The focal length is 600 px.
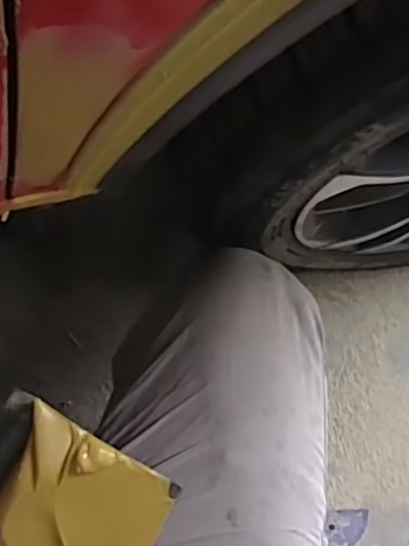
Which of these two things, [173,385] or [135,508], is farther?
[173,385]

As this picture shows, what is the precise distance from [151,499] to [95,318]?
534 mm

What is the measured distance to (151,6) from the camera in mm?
211

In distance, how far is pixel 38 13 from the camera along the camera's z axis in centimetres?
20.0

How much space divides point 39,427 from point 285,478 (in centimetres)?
28.1

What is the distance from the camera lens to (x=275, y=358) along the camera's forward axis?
483 millimetres

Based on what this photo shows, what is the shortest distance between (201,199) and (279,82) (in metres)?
0.140

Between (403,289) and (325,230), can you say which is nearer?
(325,230)

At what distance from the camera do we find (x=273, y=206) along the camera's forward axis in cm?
45.2

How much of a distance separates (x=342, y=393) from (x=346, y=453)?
3.12 inches

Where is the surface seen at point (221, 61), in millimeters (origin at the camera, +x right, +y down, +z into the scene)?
(7, -80, 249)

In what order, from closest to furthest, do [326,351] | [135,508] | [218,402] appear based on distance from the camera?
[135,508]
[218,402]
[326,351]

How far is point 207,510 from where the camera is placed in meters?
0.419

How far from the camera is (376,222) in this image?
62.3 cm

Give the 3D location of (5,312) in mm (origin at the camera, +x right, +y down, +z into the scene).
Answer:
(-252, 52, 754)

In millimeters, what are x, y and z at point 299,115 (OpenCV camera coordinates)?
(54, -87, 362)

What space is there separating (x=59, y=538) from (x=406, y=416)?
671 mm

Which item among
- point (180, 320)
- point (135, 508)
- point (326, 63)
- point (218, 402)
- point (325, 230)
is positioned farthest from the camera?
point (325, 230)

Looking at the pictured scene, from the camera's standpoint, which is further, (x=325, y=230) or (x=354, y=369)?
(x=354, y=369)

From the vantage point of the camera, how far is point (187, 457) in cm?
43.5

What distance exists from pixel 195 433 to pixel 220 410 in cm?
2.7

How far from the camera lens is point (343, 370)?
31.20 inches

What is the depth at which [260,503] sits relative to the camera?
0.425 meters
